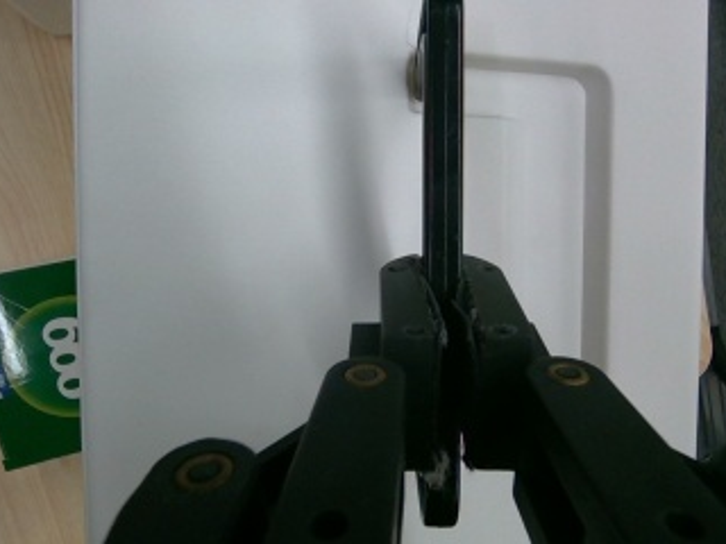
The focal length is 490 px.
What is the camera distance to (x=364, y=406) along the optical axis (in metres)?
0.066

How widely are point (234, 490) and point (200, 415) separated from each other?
12.4 cm

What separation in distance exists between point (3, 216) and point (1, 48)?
8.9 centimetres

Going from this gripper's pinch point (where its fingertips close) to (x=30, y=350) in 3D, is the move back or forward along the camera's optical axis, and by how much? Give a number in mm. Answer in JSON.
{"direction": "forward", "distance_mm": 109}

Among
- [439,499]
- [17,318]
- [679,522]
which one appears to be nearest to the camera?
[679,522]

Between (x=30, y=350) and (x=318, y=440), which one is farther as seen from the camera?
(x=30, y=350)

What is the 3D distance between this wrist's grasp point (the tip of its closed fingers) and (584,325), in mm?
115

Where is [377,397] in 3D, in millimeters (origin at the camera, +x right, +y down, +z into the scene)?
(2, 17, 67)

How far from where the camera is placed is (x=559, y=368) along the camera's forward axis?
7.2 centimetres

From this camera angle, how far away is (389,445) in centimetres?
5.9

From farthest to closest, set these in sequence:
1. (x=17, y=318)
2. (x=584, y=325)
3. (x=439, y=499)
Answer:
(x=17, y=318) → (x=584, y=325) → (x=439, y=499)

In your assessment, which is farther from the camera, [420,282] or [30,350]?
[30,350]

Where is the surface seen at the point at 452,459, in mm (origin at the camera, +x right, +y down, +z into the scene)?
(16, 33, 86)

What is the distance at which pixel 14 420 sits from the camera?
0.222 metres

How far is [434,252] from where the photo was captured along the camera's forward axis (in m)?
0.095

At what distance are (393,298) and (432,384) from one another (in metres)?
0.019

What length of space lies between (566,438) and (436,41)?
7.1cm

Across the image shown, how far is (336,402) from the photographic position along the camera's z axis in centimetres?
6.7

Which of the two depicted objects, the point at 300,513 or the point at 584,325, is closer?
the point at 300,513

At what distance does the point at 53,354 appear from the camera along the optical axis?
222 millimetres

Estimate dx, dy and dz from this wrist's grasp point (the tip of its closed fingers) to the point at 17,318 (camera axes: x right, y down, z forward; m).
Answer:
(-0.163, 0.013, 0.106)

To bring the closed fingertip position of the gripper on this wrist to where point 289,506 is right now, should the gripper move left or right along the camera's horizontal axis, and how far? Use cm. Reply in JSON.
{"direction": "left", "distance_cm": 2.4}

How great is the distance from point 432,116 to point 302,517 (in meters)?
0.070

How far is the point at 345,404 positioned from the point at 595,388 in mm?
35

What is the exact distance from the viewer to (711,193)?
3.590 ft

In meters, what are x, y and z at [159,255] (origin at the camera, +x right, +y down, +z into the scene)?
(-0.063, -0.005, 0.158)

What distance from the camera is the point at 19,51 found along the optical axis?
0.904 feet
